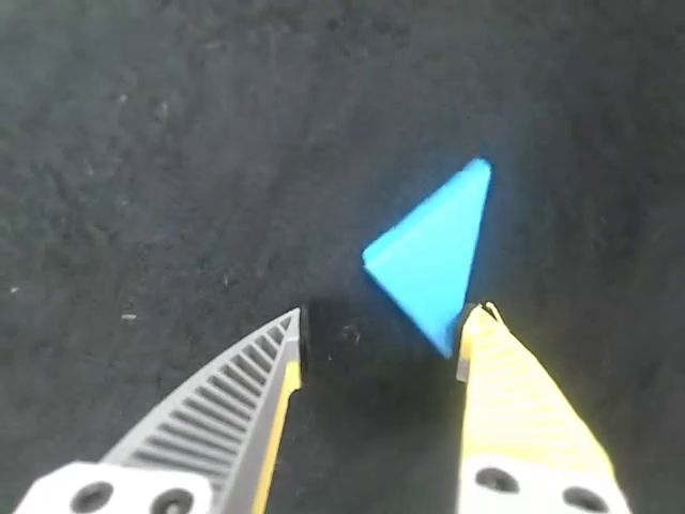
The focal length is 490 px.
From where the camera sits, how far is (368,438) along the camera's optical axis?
0.434 feet

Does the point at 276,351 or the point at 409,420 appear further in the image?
the point at 409,420

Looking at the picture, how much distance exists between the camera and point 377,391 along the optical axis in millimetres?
128

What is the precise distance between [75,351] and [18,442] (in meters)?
0.035

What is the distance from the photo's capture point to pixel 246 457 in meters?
0.082

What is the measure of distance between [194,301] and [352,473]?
0.216 ft

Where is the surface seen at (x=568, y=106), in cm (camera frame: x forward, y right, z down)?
(10.1, 4.9, -3.0)

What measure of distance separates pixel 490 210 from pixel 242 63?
0.204ft

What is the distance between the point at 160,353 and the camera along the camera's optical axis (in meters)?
0.120

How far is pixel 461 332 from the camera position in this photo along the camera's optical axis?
11.9 centimetres

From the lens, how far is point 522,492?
69mm

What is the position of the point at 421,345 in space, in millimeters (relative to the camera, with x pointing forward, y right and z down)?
(124, 23, 24)

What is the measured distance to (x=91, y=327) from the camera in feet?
0.385

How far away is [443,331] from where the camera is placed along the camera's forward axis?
12.2 cm

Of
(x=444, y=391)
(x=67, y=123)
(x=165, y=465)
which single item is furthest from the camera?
(x=444, y=391)

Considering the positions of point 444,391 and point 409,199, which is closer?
point 409,199

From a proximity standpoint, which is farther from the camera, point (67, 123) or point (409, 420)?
point (409, 420)

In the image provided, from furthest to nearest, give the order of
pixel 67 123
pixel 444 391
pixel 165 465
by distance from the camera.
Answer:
pixel 444 391 > pixel 67 123 > pixel 165 465

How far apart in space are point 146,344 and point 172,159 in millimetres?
47

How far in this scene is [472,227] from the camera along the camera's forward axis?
4.44 inches

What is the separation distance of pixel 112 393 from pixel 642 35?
0.475 feet

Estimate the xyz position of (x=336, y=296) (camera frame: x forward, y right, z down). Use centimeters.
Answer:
(11.6, 0.1, 1.1)

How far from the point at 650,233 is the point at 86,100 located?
0.126m
